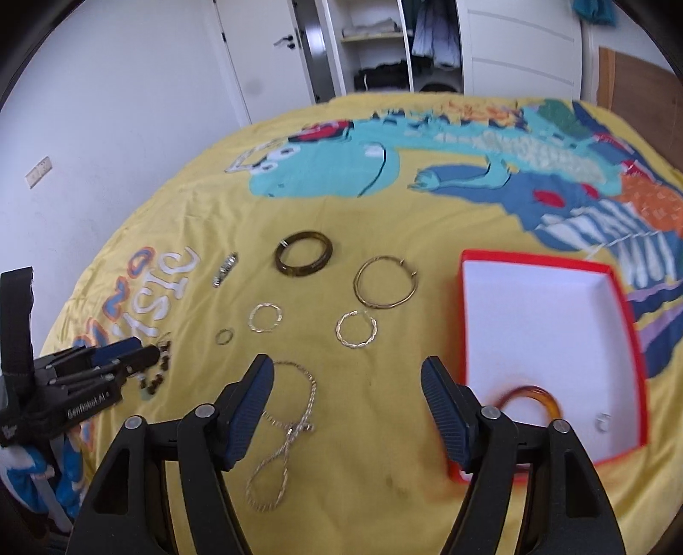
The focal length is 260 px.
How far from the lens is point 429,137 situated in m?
0.512

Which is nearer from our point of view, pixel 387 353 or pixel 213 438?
pixel 213 438

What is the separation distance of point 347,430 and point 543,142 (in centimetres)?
76.2

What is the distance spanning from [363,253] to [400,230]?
5.9 centimetres

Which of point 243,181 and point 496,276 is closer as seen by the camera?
point 496,276

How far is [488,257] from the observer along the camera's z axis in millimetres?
235

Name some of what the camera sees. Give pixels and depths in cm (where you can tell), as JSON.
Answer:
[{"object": "small clear ring", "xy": [603, 422]}, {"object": "red box", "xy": [550, 363], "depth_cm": 18.6}, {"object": "orange bangle", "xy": [533, 395]}]

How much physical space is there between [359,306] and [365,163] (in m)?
0.328

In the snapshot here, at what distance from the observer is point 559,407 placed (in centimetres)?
15.4

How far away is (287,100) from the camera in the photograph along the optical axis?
150.7 cm

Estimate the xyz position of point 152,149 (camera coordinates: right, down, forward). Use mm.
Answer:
(-1285, -936, 1184)

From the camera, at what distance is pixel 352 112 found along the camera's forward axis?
72.8 cm

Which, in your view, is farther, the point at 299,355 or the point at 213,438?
the point at 299,355

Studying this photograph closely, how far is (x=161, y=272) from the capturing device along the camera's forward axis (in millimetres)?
367

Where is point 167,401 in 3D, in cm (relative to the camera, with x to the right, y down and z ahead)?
(-20.0, 12.2, 22.3)

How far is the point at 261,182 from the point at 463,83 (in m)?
1.246

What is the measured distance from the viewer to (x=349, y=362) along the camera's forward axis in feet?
0.767

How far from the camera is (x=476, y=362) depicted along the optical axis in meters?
0.207
